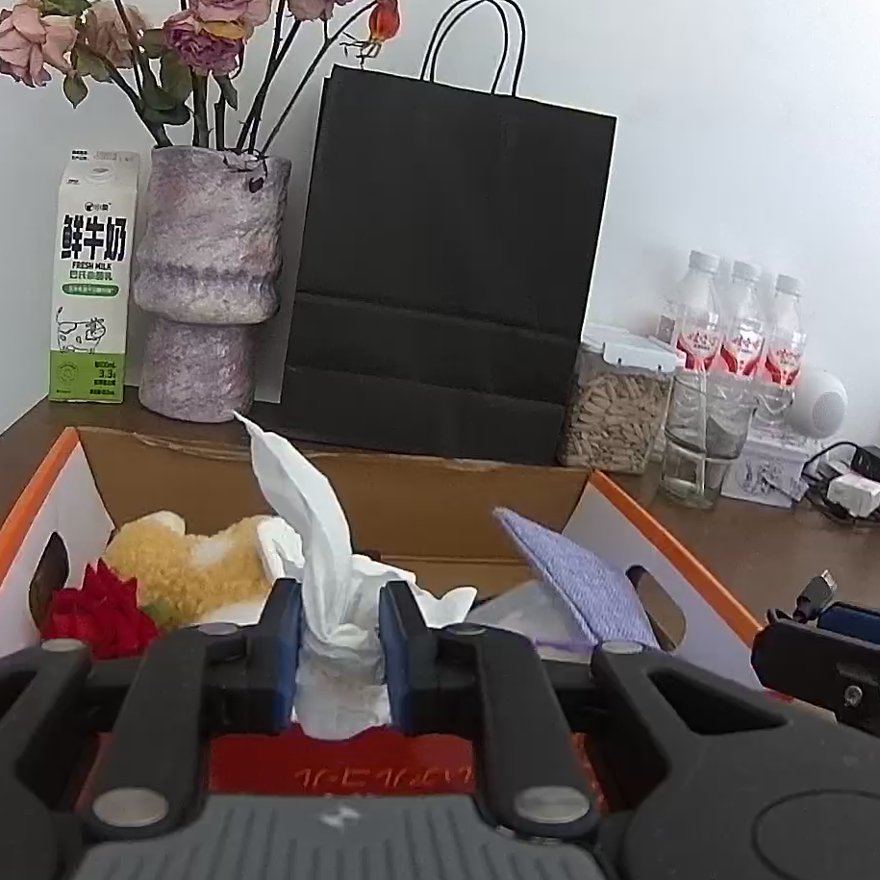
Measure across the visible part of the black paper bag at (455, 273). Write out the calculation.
Actual size ≈ 25.2 cm
Edges: (299, 250), (588, 294)
Size in the image = √((588 − 299)² + (294 − 250)²) = 292 px
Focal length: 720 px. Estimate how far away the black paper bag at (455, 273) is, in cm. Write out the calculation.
Depth = focal length × actual size ÷ size in the image = 720 × 25.2 ÷ 292 = 62.1 cm
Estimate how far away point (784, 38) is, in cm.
61.5
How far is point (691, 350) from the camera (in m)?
0.667
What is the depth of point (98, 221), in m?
0.596
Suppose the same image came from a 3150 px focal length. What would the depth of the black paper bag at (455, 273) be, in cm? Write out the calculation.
Depth = focal length × actual size ÷ size in the image = 3150 × 25.2 ÷ 292 = 271.8 cm
